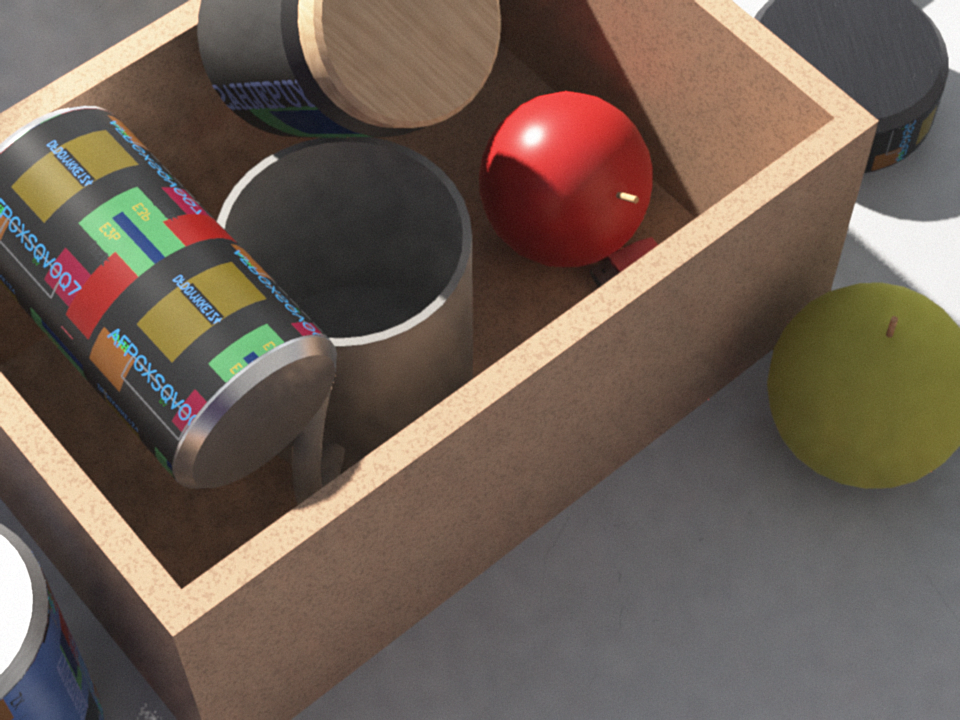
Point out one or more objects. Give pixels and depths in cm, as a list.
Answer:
- mug (361, 277): 75.9 cm

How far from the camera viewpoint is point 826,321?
2.250 feet

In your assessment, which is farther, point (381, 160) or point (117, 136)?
point (381, 160)

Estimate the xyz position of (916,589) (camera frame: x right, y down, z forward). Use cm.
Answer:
(16.1, 8.4, 70.2)

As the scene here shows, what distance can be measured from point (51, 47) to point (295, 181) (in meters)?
0.200

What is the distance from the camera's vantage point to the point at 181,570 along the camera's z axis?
703 millimetres

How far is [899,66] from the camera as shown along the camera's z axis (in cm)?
78.7

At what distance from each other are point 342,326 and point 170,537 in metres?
0.109

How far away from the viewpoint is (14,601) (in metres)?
0.580

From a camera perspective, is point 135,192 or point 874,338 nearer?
point 135,192

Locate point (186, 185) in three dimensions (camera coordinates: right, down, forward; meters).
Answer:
(-0.116, -0.069, 0.751)

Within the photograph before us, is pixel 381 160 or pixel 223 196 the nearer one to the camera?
pixel 381 160

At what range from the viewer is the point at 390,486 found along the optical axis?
595 millimetres

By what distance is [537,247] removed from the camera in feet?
2.415

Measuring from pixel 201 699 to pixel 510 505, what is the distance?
0.438ft

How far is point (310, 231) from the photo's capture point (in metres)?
0.726

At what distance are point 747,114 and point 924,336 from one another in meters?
0.106

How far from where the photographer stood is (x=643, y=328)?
64.8cm
